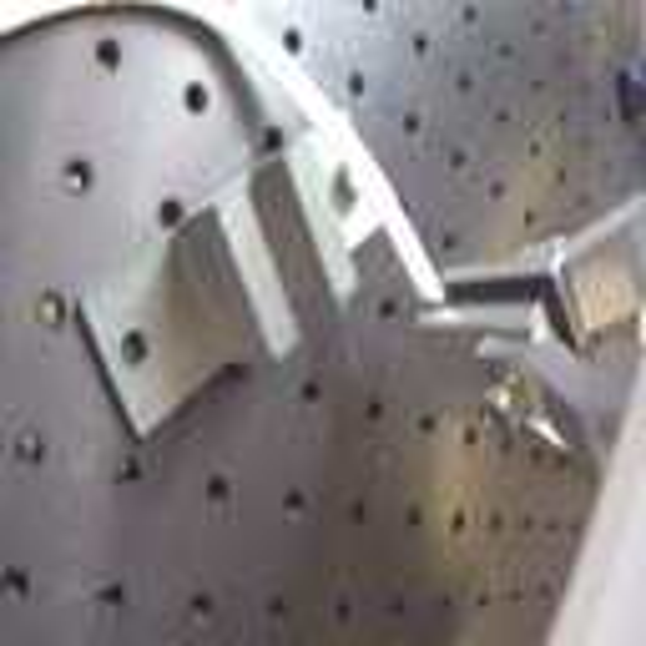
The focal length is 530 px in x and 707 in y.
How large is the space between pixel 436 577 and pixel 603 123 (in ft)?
0.696

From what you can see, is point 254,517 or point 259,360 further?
point 254,517

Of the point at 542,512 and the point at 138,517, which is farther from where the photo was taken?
the point at 542,512

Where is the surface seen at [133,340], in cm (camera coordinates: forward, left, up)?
(12.9, 4.9, -0.3)

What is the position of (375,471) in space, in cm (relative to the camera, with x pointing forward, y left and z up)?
(16.9, -1.6, -3.5)

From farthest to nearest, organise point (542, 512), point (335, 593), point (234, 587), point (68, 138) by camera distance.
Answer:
point (542, 512) > point (335, 593) > point (234, 587) > point (68, 138)

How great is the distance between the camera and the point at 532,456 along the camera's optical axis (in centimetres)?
22.9

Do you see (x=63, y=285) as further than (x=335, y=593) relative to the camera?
No

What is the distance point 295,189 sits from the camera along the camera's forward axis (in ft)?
0.389

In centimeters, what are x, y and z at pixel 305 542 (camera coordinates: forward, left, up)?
(15.4, 0.7, -4.8)

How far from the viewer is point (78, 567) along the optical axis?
4.52 inches

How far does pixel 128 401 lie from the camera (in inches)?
4.69

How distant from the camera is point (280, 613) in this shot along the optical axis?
0.501ft

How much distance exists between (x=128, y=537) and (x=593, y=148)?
262mm

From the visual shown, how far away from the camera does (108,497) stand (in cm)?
12.0

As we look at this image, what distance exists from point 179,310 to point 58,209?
0.035 meters

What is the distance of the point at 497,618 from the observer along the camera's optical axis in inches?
8.38

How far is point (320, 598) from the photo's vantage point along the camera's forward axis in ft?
0.516

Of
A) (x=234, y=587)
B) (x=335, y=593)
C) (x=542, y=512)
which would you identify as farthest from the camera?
(x=542, y=512)

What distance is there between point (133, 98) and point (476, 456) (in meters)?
0.155

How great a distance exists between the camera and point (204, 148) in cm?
13.4

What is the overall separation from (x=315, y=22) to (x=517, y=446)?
0.499 ft

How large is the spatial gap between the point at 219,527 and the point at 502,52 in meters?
0.187
